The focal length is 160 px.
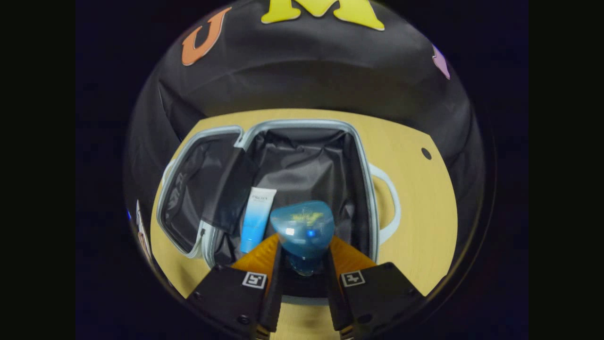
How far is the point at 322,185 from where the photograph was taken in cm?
29.1

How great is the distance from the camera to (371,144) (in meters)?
0.366

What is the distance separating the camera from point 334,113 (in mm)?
462

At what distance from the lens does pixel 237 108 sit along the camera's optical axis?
1.745ft

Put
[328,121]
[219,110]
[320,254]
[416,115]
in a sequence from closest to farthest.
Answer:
[320,254] → [328,121] → [416,115] → [219,110]

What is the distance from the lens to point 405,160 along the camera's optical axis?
1.088 ft

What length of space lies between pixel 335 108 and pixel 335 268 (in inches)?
20.85

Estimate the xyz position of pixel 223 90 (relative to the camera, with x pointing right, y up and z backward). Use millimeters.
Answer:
(-323, 376, -442)

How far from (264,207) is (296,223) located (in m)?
0.190

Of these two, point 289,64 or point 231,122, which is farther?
point 231,122

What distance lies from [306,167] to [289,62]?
39.4 centimetres

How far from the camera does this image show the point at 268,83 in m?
0.429

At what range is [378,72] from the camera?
0.306 metres

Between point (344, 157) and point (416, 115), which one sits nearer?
point (344, 157)

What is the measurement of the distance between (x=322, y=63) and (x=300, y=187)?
0.420 m

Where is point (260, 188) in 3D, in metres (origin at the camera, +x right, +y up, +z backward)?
(-0.089, -0.036, -0.290)

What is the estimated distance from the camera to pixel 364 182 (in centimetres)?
22.0

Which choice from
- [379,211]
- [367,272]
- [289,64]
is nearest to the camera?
[367,272]

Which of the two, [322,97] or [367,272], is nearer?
[367,272]

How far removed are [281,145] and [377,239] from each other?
0.301 metres

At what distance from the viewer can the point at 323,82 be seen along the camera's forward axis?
1.293 feet

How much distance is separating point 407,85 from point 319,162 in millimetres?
429

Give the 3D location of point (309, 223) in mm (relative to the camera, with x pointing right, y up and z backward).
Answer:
(3, -36, -90)
